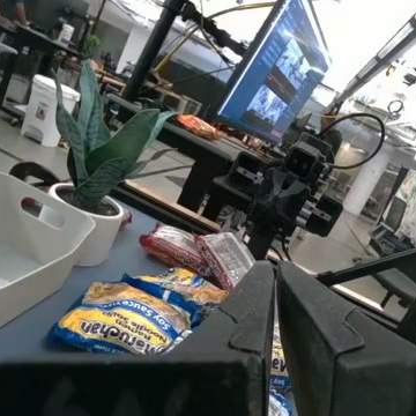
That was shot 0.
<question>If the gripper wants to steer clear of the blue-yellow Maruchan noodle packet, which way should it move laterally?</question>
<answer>Right</answer>
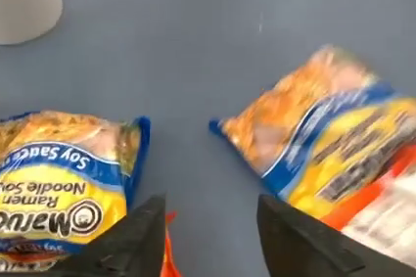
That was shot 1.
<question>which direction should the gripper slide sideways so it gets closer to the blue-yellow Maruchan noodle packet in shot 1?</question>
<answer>Left</answer>
